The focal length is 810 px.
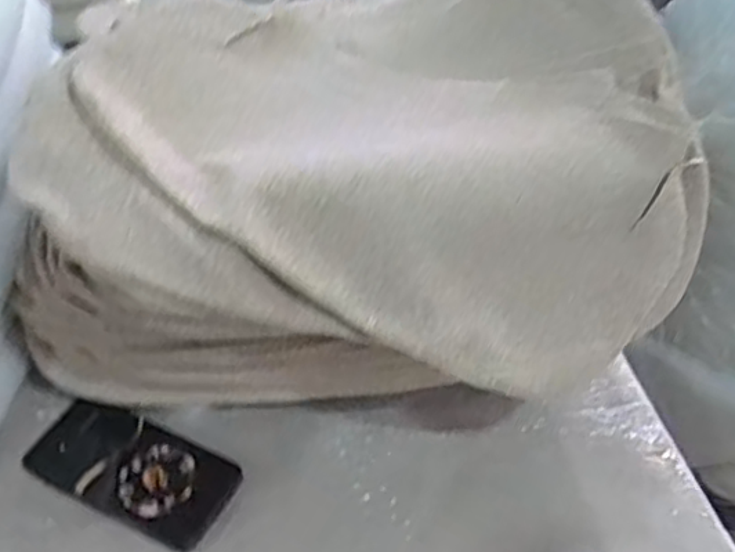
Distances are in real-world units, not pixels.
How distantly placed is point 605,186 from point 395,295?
0.174 metres

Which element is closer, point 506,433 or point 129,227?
point 129,227

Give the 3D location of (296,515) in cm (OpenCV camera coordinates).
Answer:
(-5.5, 18.5, 63.1)

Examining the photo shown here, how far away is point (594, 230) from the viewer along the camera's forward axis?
0.588 meters

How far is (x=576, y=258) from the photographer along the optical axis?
0.588m

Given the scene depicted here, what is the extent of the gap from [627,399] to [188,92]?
1.480 ft

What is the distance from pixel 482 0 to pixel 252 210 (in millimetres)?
324

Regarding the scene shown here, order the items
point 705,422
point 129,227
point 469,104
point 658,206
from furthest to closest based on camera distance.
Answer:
point 705,422
point 469,104
point 658,206
point 129,227

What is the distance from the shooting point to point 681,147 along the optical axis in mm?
602

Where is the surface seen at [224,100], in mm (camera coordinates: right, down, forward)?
(-107, -132, 621)

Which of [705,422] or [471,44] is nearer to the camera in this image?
[471,44]

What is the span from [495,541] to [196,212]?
0.327 meters

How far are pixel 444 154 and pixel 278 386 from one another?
23.4cm

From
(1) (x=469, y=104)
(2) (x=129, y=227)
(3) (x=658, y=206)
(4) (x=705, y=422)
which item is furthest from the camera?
(4) (x=705, y=422)

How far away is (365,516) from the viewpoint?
2.059 feet

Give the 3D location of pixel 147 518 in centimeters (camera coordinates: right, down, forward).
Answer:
(-16.7, 18.4, 62.6)

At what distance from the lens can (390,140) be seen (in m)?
0.628

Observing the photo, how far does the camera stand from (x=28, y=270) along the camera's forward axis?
65.8 cm

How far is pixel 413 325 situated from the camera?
564 mm

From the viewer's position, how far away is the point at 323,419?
68.3 centimetres

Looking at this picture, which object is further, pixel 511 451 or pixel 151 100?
pixel 511 451

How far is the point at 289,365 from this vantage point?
0.659m

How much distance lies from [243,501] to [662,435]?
35.6 cm
